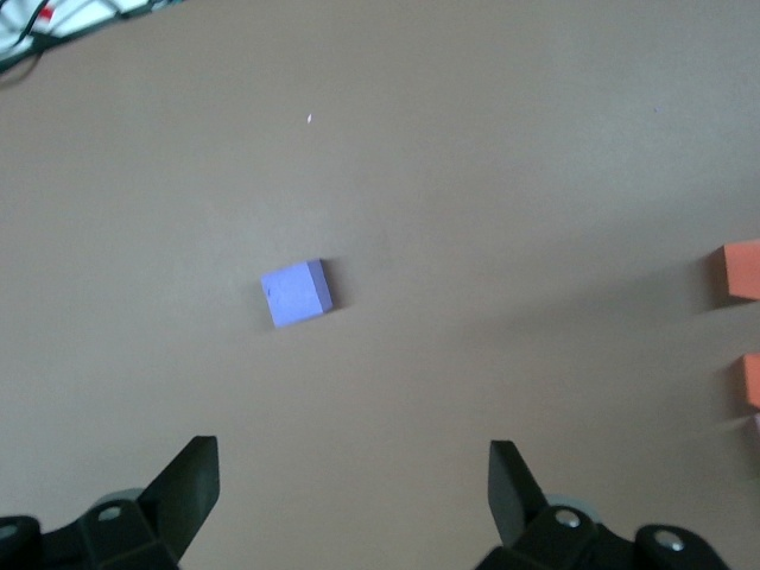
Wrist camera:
**Along the approach direction, how far must the gripper still advance to reach the blue block?**
Around 0.360 m to go.

**Relative to the gripper, how far over to the left or right is the blue block?**
0.088 m to the left, approximately.

**To center the gripper's aim on the blue block, which vertical direction in the camera picture?**
Up, as the camera sees it.

